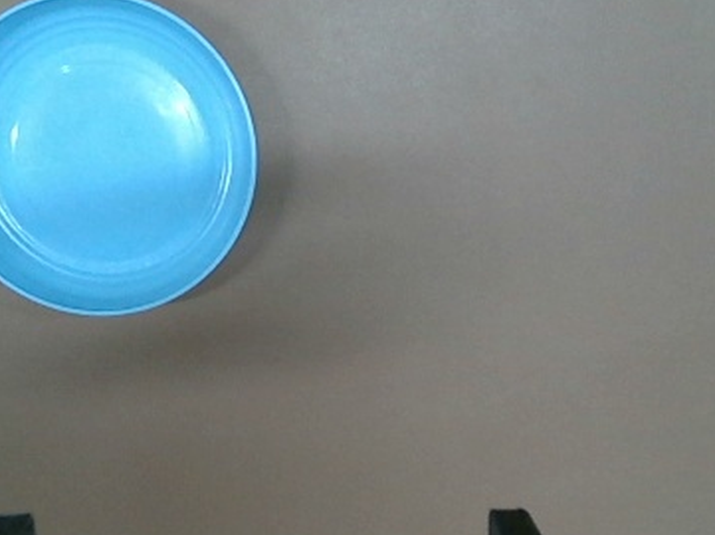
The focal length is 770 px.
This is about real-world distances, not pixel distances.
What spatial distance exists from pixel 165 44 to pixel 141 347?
0.197m

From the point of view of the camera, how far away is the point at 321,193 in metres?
0.490

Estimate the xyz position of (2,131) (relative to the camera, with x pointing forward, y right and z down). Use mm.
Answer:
(464, -222, -85)

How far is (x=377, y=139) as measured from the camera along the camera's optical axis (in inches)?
19.10

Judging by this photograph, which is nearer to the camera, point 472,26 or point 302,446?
point 472,26

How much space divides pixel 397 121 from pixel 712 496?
1.121 feet

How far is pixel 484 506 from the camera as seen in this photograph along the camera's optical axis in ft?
1.777

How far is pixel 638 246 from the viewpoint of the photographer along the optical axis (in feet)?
1.669

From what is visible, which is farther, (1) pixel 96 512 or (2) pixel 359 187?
(1) pixel 96 512

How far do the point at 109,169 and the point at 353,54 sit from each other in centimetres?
16.9

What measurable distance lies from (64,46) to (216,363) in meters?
0.224

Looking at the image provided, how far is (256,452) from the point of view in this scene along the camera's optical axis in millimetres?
524

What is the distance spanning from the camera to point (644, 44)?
48.1 cm

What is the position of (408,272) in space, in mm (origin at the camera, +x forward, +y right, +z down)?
(504, 33, 3)

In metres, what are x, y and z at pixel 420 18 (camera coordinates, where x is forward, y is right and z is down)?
(0.471, 0.039, -0.154)

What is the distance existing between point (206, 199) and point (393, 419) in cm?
19.3

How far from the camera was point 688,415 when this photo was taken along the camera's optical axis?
1.758 ft

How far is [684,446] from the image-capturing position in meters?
0.541

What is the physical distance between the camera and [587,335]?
20.47 inches

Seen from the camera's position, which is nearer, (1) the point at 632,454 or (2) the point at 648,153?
(2) the point at 648,153

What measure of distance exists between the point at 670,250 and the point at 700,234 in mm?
21
